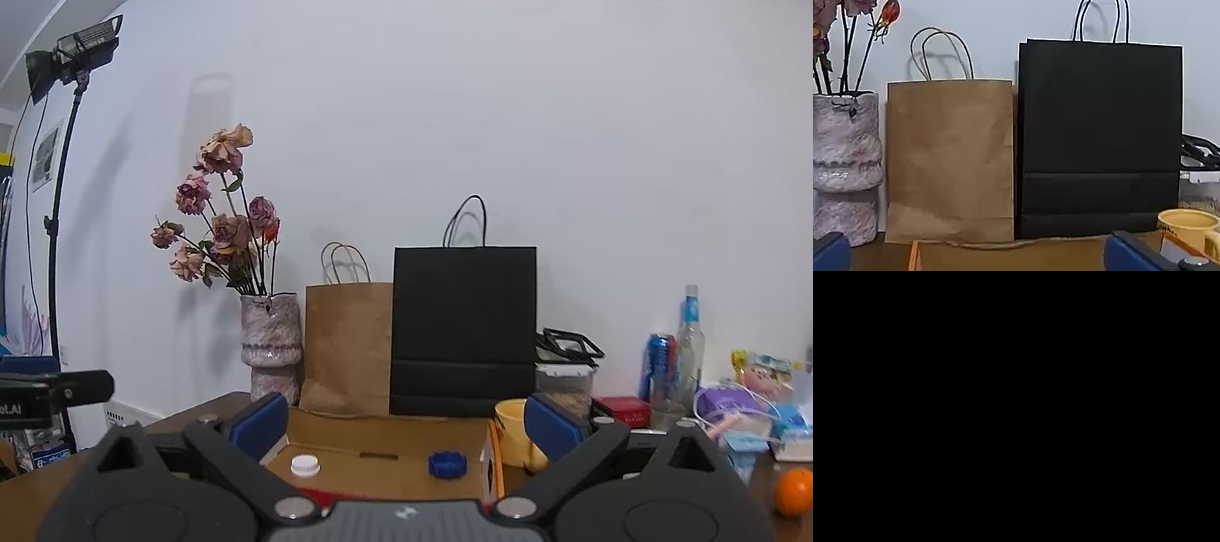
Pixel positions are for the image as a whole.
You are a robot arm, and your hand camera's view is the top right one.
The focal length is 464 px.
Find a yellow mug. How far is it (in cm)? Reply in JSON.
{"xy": [1195, 234], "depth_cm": 56.0}
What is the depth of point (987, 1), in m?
0.774
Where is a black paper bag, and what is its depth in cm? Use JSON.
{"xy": [1100, 139], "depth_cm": 68.4}
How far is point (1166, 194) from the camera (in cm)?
68.6
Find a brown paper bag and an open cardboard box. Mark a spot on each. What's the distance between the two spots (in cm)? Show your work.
Brown paper bag: pixel (951, 161), depth ~ 72.7 cm
Open cardboard box: pixel (1031, 266), depth ~ 55.7 cm
Difference in the image plane ~ 16.2 cm
Depth difference = 72.7 - 55.7 = 17.0 cm
Straight-line distance = sqrt(difference in the image plane**2 + depth difference**2) = sqrt(16.2**2 + 17.0**2) = 23.5 cm
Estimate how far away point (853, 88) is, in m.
0.784
